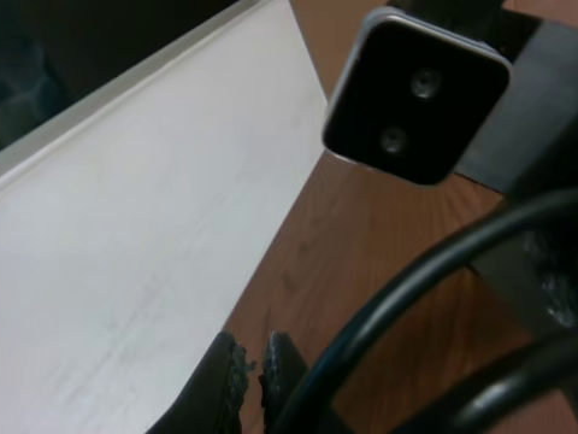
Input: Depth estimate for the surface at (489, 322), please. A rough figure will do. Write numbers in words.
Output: forty-six centimetres
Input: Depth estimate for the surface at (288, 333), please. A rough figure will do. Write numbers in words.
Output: fifty-five centimetres
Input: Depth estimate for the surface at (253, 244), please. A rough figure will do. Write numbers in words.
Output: seventy centimetres
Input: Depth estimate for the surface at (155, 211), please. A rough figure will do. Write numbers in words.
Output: fifty-one centimetres
